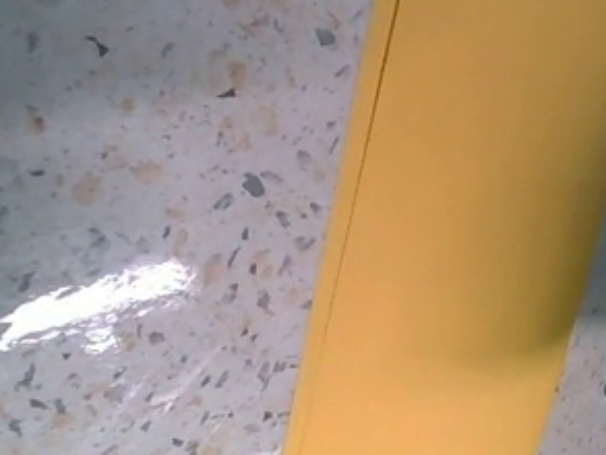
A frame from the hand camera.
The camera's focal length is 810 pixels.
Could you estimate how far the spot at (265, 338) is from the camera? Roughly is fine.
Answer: about 0.14 meters
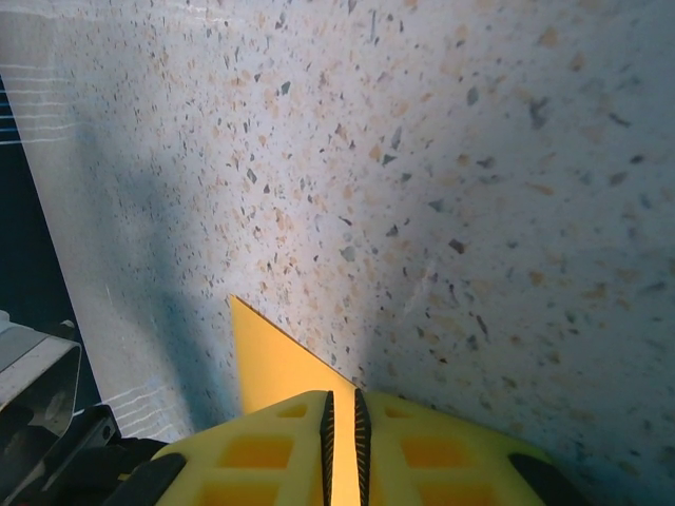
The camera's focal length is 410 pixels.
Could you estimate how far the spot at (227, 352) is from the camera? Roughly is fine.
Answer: about 0.16 meters
